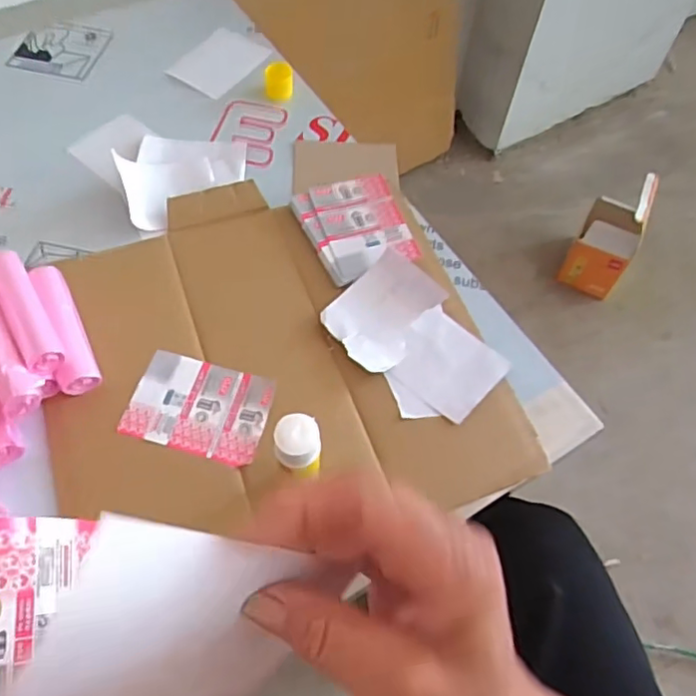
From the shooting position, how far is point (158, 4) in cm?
75.8

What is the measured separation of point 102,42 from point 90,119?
0.129 m

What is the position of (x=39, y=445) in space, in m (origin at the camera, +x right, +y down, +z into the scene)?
(-0.239, 0.075, 0.478)

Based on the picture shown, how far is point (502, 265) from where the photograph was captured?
44.80 inches

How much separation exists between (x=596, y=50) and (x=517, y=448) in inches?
42.74

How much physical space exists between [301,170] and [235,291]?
168 millimetres

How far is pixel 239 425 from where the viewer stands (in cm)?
49.1

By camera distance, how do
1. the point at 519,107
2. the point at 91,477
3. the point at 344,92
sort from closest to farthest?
the point at 91,477, the point at 344,92, the point at 519,107

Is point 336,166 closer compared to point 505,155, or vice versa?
point 336,166

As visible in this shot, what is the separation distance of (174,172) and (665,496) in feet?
2.727

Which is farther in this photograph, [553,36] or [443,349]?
[553,36]

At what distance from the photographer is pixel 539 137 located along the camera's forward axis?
135.7 centimetres

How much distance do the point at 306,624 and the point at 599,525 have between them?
80.9 cm

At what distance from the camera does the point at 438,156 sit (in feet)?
4.206

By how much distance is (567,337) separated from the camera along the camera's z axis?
1.079 meters

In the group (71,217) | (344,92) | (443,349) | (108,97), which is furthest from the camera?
(344,92)

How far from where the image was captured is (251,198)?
0.606 meters

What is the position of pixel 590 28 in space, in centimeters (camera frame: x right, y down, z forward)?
(46.3, -60.9, 117.8)

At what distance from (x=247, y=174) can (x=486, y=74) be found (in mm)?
791

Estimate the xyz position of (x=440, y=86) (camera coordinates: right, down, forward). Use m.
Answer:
(0.173, -0.490, 1.158)

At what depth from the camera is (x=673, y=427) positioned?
100.4cm

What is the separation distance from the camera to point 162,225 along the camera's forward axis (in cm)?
58.5

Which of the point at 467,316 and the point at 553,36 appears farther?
the point at 553,36
